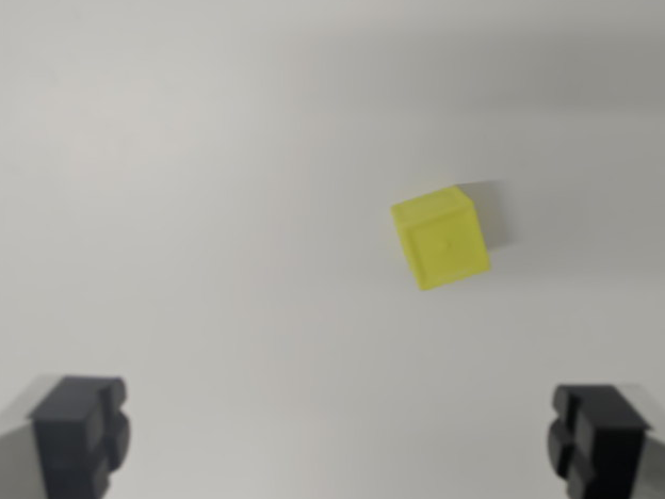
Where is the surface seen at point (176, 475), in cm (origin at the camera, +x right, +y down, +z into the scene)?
(-14.6, 21.1, 51.2)

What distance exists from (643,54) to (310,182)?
0.26 metres

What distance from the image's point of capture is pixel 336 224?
0.43 m

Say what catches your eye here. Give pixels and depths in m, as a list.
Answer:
- small yellow cube (441, 238): 0.385 m

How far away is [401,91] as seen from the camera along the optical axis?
40.1cm

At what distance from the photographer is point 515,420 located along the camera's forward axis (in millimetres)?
489

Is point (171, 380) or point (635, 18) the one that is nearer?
point (635, 18)

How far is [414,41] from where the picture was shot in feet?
1.28

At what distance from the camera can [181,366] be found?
0.47m

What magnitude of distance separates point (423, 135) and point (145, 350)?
0.967 feet

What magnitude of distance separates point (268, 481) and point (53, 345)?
22.8 centimetres

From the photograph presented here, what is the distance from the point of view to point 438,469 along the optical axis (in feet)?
1.67

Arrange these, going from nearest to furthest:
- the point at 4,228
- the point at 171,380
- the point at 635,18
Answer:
the point at 635,18, the point at 4,228, the point at 171,380

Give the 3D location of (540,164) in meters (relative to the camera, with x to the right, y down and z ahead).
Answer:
(0.161, -0.065, 0.416)

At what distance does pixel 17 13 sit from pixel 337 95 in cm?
23.4

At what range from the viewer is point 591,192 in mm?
421

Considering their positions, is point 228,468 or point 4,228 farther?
point 228,468

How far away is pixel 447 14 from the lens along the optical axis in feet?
1.26
